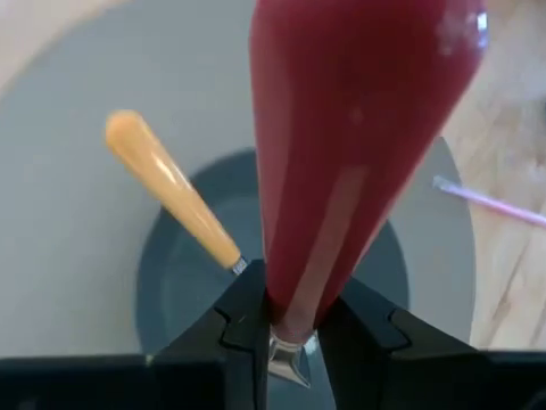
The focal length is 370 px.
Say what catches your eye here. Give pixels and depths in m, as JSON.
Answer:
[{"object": "red-handled metal fork", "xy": [354, 148], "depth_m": 0.047}]

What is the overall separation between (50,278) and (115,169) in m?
0.07

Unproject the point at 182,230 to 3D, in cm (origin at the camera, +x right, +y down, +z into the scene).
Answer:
(-5.9, 1.7, 23.7)

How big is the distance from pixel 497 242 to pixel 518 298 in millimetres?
55

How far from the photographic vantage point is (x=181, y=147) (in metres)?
0.25

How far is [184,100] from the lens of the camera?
0.26 m

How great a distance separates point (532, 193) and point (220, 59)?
334mm

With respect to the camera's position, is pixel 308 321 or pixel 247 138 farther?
pixel 247 138

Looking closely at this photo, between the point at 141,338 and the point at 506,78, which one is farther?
the point at 506,78

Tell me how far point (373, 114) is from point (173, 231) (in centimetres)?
20.9

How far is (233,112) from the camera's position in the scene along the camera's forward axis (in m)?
0.27

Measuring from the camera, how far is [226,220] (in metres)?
0.25

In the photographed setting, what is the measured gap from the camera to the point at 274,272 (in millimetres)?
76

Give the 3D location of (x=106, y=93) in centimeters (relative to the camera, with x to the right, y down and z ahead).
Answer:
(-11.0, -7.3, 23.7)

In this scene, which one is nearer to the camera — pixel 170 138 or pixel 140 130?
pixel 140 130

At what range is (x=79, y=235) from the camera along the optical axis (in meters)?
0.21

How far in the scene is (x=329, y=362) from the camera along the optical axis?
3.48 inches

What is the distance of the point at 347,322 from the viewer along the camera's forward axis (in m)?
0.07
